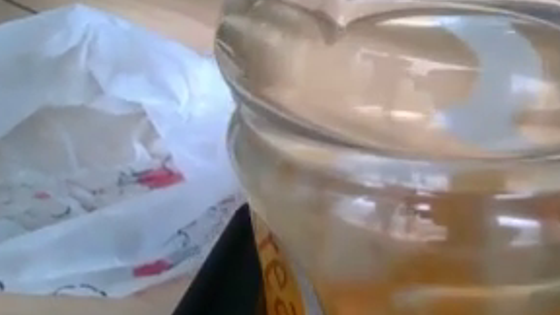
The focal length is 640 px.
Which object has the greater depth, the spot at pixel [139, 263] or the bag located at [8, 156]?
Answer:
The bag located at [8, 156]
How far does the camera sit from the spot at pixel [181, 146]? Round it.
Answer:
24 inches
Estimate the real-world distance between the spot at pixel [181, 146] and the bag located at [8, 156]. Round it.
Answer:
6 inches
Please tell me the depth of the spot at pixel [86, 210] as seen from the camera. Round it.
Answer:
21 inches
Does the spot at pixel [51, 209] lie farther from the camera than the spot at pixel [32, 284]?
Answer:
Yes
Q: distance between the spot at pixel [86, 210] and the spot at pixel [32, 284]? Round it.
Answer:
5 inches
